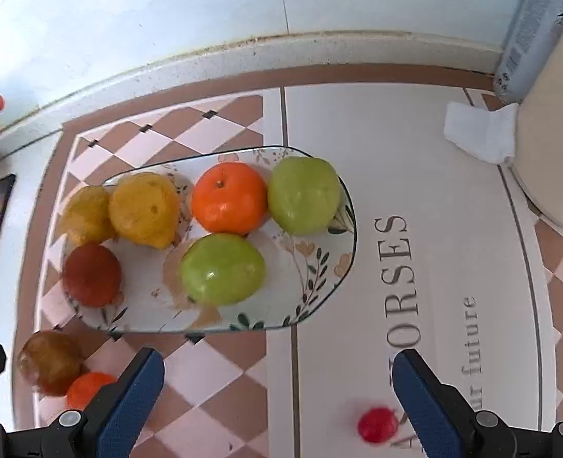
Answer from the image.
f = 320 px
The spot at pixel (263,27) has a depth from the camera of 0.312 meters.
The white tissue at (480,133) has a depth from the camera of 0.283 meters.
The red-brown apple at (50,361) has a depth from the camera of 0.207 meters.
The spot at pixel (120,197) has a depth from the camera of 0.232 meters.
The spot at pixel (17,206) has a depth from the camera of 0.345 meters.
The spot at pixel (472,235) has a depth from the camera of 0.253 meters.
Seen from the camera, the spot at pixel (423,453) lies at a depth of 0.188 meters.
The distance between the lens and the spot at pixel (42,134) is 0.388 meters.
